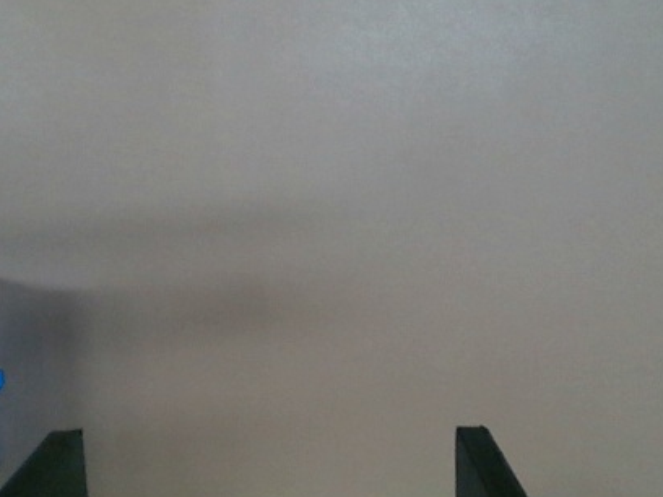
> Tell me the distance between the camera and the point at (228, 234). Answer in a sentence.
From the viewpoint of this photo, the point at (228, 234) is 679 mm away.
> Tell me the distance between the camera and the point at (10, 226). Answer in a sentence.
From the viewpoint of this photo, the point at (10, 226) is 678 mm away.
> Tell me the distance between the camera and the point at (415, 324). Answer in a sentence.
From the viewpoint of this photo, the point at (415, 324) is 701 mm away.
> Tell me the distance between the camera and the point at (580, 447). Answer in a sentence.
From the viewpoint of this photo, the point at (580, 447) is 733 mm away.
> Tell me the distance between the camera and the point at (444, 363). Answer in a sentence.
From the viewpoint of this photo, the point at (444, 363) is 711 mm away.
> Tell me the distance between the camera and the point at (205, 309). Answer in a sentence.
From the viewpoint of this photo, the point at (205, 309) is 698 mm away.
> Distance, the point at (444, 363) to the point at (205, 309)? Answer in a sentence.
The straight-line distance between the point at (444, 363) and the point at (205, 309) is 271 mm.
